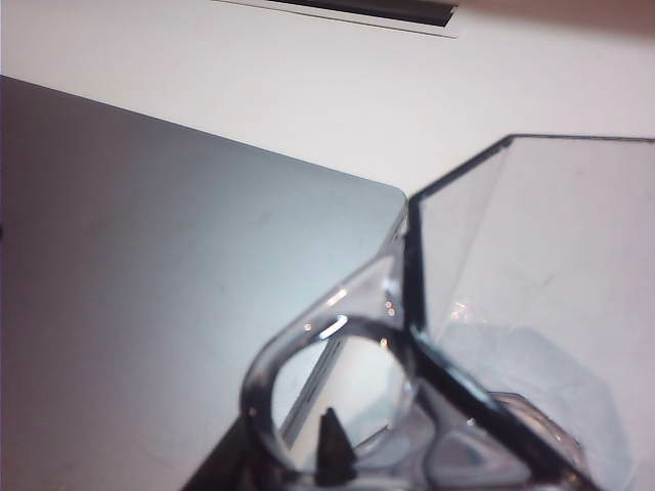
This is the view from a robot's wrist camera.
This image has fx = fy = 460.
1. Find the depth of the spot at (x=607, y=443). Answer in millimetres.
approximately 153 millimetres
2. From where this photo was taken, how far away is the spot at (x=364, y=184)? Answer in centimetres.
approximately 21.3 centimetres
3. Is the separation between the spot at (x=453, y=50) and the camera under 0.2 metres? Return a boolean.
false
